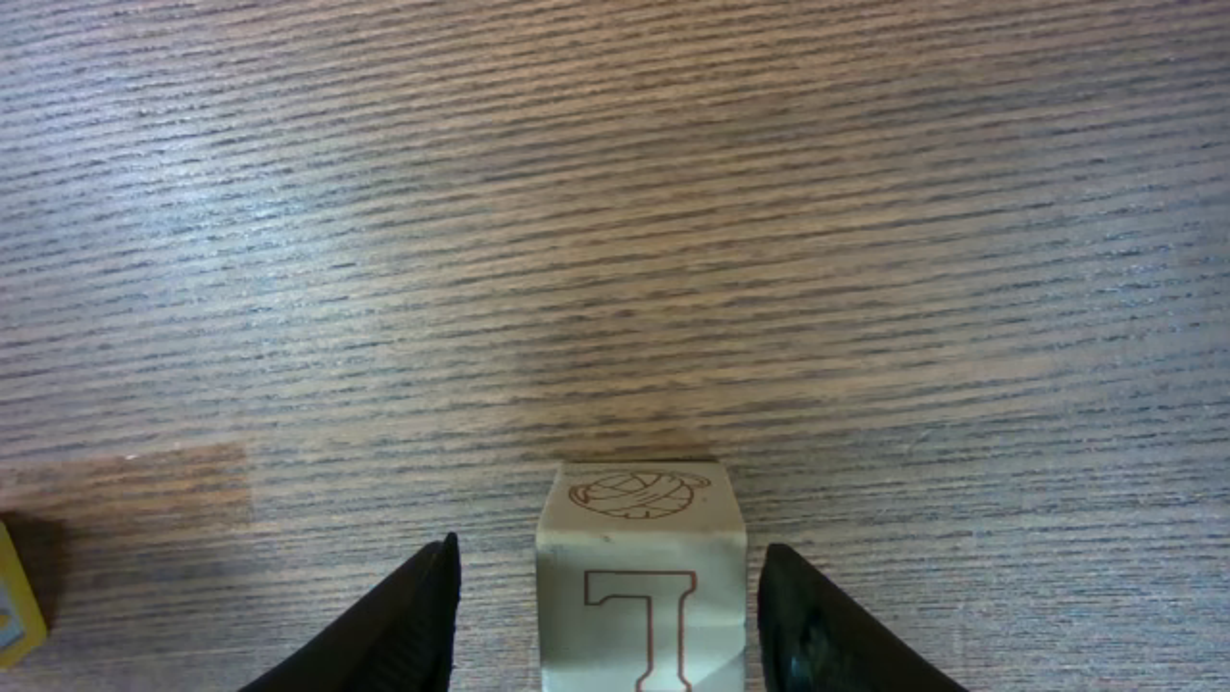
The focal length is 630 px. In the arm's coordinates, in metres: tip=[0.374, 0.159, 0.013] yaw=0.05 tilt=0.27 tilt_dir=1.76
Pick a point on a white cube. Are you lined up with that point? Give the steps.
White cube: at (642, 535)
Going straight down, the gripper lands at: (607, 573)
Offset right in the image ≈ 0.005 m
Offset up in the image ≈ 0.009 m
Image right, in the arm's axes = (cos(yaw), sin(yaw)) = (cos(0.05), sin(0.05)) = (0.999, 0.050)
Image up, in the arm's axes = (-sin(yaw), cos(yaw)) = (-0.050, 0.999)
Move = offset right × image right + offset up × image up = 0.005 × (0.999, 0.050) + 0.009 × (-0.050, 0.999) = (0.005, 0.009) m
Goal = tip + move = (0.374, 0.159) + (0.005, 0.009) = (0.379, 0.168) m
Distance to move = √(0.005² + 0.009²) = 0.010 m
Lined up (within 0.02 m)? 0.010 < 0.02, so yes
